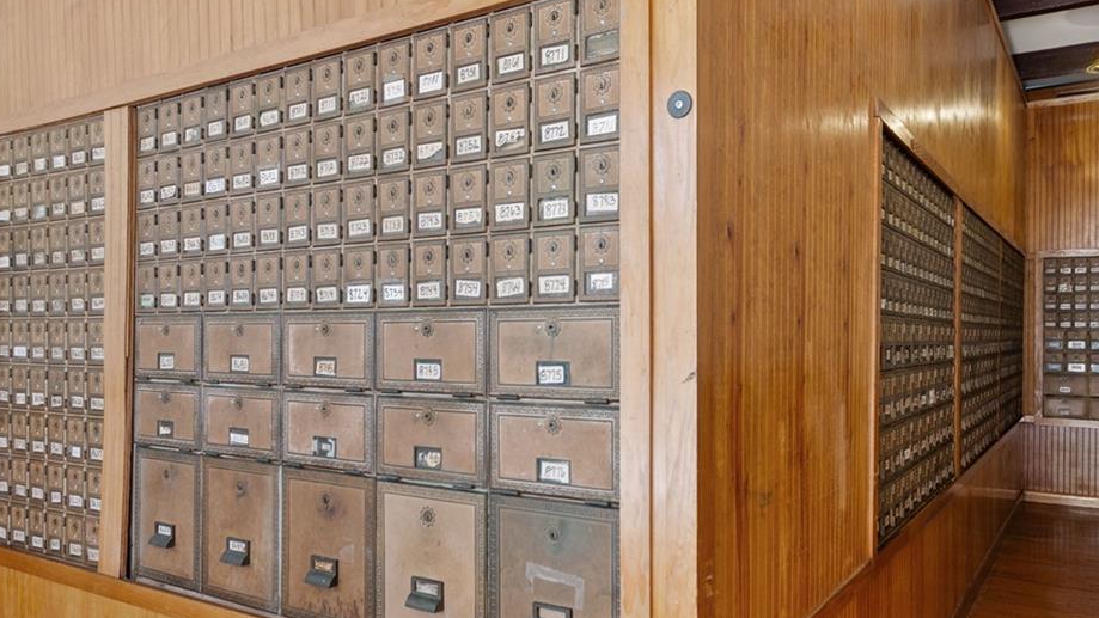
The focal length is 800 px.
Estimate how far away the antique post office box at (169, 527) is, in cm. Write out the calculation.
Opposite edges: (166, 453), (165, 583)
Physical size ≈ 30.2 cm
Size in pixels = √((166 - 165)² + (583 - 453)²) = 130 px
Distance = focal length × physical size / size in pixels = 800 × 30.2 / 130 = 185.8 cm
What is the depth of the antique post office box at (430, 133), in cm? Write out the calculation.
Opposite edges: (429, 103), (429, 165)
Physical size ≈ 11.2 cm
Size in pixels = 165 - 103 = 62 px
Distance = focal length × physical size / size in pixels = 800 × 11.2 / 62 = 144.5 cm
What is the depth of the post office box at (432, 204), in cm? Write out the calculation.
Opposite edges: (430, 173), (431, 235)
Physical size ≈ 11.1 cm
Size in pixels = √((431 - 430)² + (235 - 173)²) = 62 px
Distance = focal length × physical size / size in pixels = 800 × 11.1 / 62 = 143.2 cm
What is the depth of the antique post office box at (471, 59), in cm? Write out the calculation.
Opposite edges: (467, 20), (468, 89)
Physical size ≈ 12.2 cm
Size in pixels = √((468 - 467)² + (89 - 20)²) = 69 px
Distance = focal length × physical size / size in pixels = 800 × 12.2 / 69 = 141.4 cm
